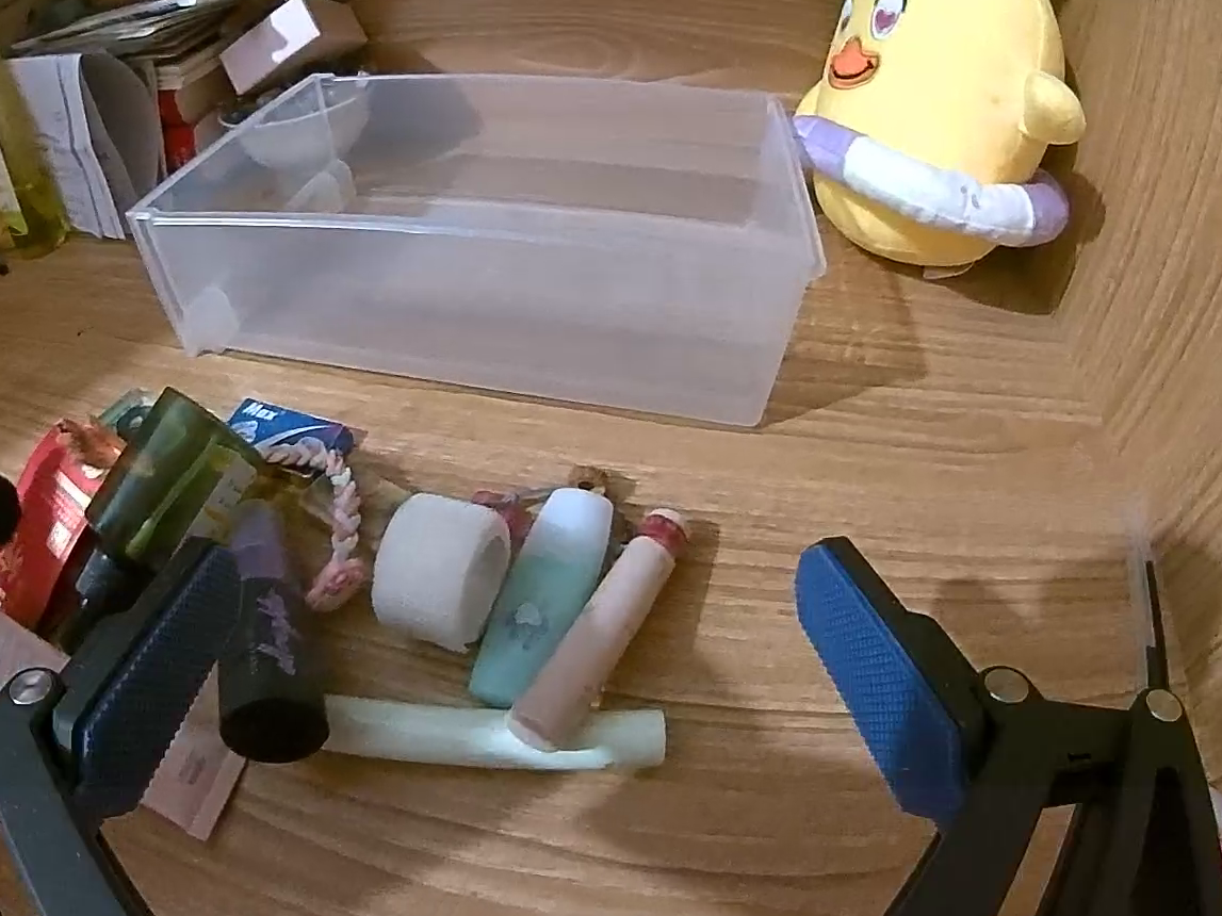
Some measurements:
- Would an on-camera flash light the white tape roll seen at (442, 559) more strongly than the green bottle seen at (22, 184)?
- Yes.
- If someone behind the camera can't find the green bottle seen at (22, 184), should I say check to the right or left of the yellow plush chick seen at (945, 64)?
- Left.
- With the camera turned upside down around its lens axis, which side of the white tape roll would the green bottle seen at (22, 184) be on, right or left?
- Right.
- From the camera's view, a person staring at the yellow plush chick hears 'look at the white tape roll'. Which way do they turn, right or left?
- Left.
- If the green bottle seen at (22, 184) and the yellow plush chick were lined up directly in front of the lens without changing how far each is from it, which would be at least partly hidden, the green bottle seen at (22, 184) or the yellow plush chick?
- The green bottle.
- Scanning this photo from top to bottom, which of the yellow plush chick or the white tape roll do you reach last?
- The white tape roll.
